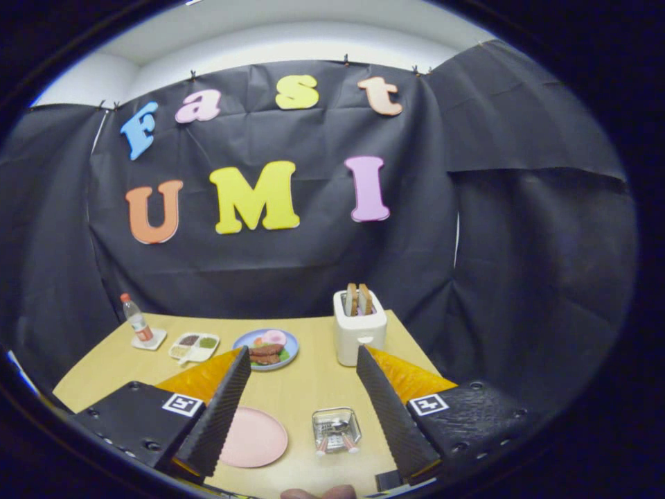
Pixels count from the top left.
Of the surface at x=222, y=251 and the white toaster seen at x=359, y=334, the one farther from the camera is the surface at x=222, y=251.
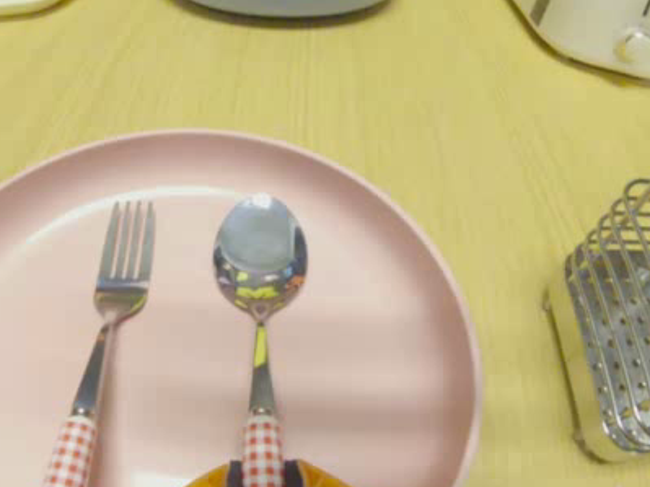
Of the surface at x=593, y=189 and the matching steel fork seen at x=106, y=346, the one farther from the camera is the surface at x=593, y=189.
